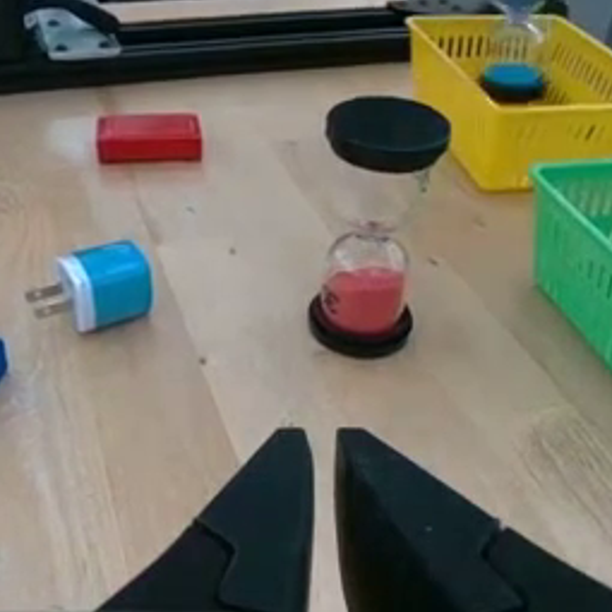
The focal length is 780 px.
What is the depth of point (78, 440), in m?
0.293
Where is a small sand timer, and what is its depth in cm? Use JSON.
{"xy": [387, 130], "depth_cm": 28.6}
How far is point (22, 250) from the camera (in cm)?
38.9
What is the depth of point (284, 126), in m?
0.511
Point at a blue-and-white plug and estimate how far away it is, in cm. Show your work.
Location: (104, 289)
Edge pixels: (37, 305), (149, 271)
Apparent size = √((149 − 37)² + (305 − 271)²) = 117 px
Physical size ≈ 5.1 cm
Depth = focal length × physical size ÷ apparent size = 780 × 5.1 ÷ 117 = 34.0 cm
